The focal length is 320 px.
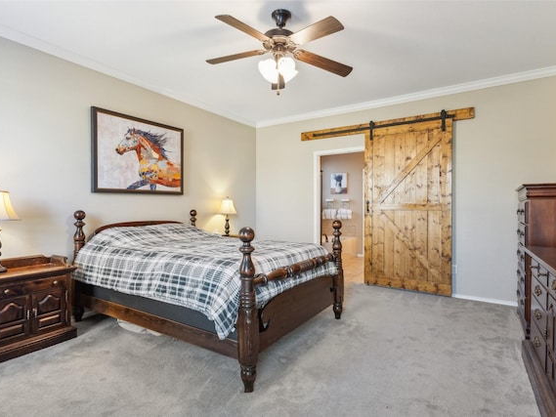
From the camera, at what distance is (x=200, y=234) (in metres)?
3.90

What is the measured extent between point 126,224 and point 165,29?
2.05 m

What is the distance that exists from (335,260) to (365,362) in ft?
3.49

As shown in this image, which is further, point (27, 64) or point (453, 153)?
point (453, 153)

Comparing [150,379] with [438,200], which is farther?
[438,200]

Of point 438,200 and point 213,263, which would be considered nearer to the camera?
point 213,263

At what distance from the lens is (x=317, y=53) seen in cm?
313

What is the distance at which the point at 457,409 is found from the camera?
184 cm

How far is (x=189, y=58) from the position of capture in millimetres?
3194

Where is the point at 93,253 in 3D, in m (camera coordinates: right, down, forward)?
(-1.75, 0.42, 2.94)

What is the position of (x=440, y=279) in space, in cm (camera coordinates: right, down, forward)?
(207, 91, 414)

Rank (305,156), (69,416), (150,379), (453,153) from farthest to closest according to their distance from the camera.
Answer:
(305,156) → (453,153) → (150,379) → (69,416)

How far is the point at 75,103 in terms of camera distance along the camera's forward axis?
3140 mm

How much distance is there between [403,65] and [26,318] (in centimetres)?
419

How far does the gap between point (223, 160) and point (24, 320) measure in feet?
10.7

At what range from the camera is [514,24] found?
2.67 meters

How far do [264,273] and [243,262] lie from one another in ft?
0.89

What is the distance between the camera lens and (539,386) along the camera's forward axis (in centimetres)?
190

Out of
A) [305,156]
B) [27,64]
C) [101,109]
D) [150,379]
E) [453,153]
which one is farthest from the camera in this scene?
[305,156]

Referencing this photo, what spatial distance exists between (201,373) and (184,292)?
1.86ft

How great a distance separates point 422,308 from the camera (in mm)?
3639

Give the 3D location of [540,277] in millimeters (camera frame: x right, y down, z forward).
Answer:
(1607, 425, 2000)

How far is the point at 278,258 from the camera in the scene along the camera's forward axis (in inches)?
99.3
